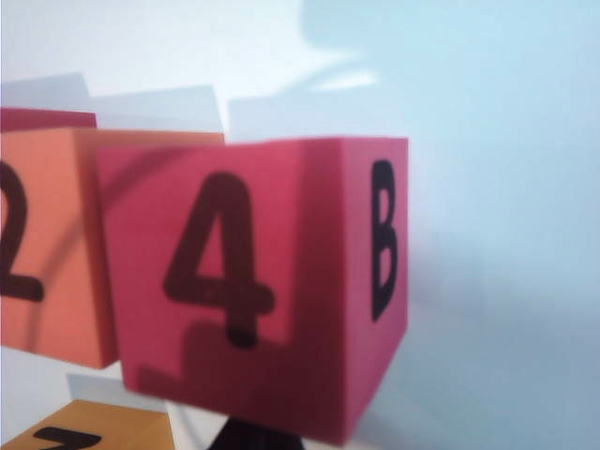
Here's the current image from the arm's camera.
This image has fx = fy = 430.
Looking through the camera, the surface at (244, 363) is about seven centimetres away.
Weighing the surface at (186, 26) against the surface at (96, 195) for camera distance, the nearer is the surface at (96, 195).
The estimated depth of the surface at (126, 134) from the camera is nine centimetres.
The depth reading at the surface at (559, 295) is ten centimetres.
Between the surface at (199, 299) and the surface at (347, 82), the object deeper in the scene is the surface at (347, 82).
